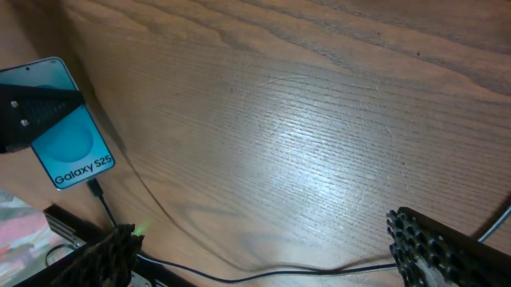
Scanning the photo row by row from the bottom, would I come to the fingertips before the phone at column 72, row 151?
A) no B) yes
B
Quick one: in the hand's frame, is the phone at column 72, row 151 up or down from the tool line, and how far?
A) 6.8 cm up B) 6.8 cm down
B
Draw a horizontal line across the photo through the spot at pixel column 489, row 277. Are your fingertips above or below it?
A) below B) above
B
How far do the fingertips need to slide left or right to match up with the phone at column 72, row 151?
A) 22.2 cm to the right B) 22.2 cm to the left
B
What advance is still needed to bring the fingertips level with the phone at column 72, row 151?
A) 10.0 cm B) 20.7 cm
B
